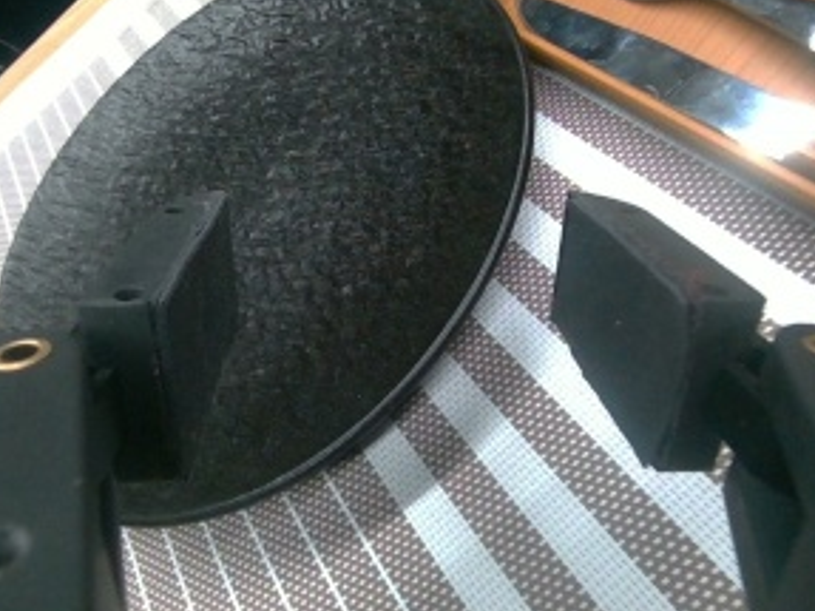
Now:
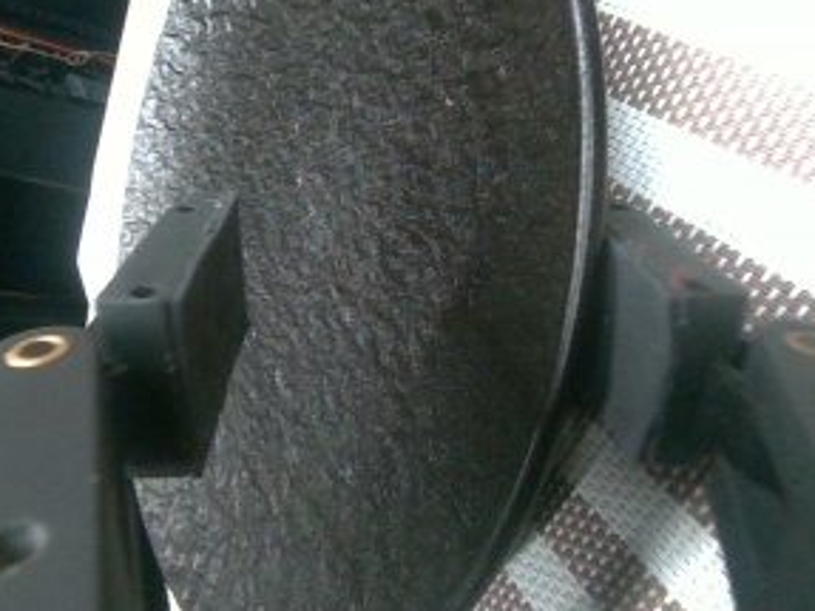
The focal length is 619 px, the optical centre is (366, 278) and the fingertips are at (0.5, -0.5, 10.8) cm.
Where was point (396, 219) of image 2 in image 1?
[355, 212]
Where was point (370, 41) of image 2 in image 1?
[368, 103]
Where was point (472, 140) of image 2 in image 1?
[433, 177]
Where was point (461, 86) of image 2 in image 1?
[433, 147]
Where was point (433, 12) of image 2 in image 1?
[425, 102]
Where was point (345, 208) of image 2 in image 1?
[309, 201]
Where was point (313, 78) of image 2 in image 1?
[308, 111]
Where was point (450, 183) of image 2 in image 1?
[408, 198]
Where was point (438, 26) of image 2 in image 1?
[426, 111]
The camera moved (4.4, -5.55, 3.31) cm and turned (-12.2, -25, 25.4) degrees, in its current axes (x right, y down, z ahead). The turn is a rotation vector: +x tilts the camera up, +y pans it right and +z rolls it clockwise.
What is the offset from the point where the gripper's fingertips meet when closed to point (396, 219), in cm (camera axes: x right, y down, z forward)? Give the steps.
Match in image 1: (355, 212)
Lens distortion: small
Corrected for the turn = (355, 212) rotated by (12.2, 25, -25.4) degrees = (574, 12)
Shift in y = 12 - 219 = -207 px
Pixels from centre = 12 - 278 = -266 px
Depth = (focal length · move down - pixels from centre · move ahead) / shift = (619 · (-5.55) - (-266) · 3.31) / (-207) = (-3435.45 - (-880.46)) / (-207) = -2554.99 / (-207) = 12.3 cm
Right of the camera = (x - centre x) · depth / focal length = (396 - 366) · 12.3 / 619 = 0.6 cm
Down from the camera = (y - centre y) · depth / focal length = (219 - 278) · 12.3 / 619 = -1.2 cm
From the fingertips = (right, down, depth) - fingertips = (0.6, -1.2, 12.3) - (0.5, -0.5, 10.8) = (0.1, -0.7, 1.5) cm
If I closed now, would that point be between the fingertips? no
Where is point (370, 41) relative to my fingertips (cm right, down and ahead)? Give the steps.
Match in image 1: (368, 103)
Lens distortion: small
Corrected for the turn = (368, 103) rotated by (12.2, 25, -25.4) degrees = (535, -114)
Shift in x = 535 - 370 = 165 px
Pixels from centre = 535 - 366 = 169 px
Depth = (focal length · move right - pixels from centre · move ahead) / shift = (619 · 4.4 - 169 · 3.31) / 165 = (2723.6 - 559.39) / 165 = 2164.21 / 165 = 13.1 cm
Right of the camera = (x - centre x) · depth / focal length = (370 - 366) · 13.1 / 619 = 0.1 cm
Down from the camera = (y - centre y) · depth / focal length = (41 - 278) · 13.1 / 619 = -5.0 cm
From the fingertips = (right, down, depth) - fingertips = (0.1, -5.0, 13.1) - (0.5, -0.5, 10.8) = (-0.4, -4.5, 2.3) cm
If I closed now, would that point be between the fingertips? no
